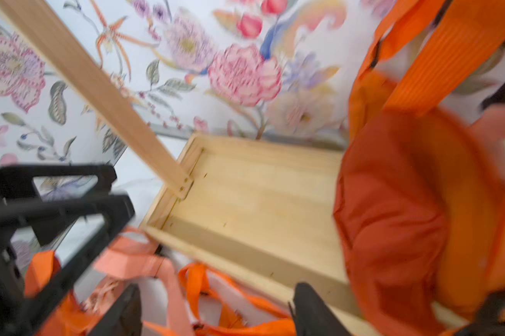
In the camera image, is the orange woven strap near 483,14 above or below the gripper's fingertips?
Above.

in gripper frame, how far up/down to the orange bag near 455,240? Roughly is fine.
Down: 0.11 m.

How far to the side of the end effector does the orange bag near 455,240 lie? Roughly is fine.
Right: 0.25 m.

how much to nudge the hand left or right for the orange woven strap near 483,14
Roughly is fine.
Right: 0.17 m.

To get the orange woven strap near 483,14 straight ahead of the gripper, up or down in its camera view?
Up.

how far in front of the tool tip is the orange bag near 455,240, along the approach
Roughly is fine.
0.14 m.

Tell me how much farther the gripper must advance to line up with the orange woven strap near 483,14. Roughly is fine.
0.12 m.

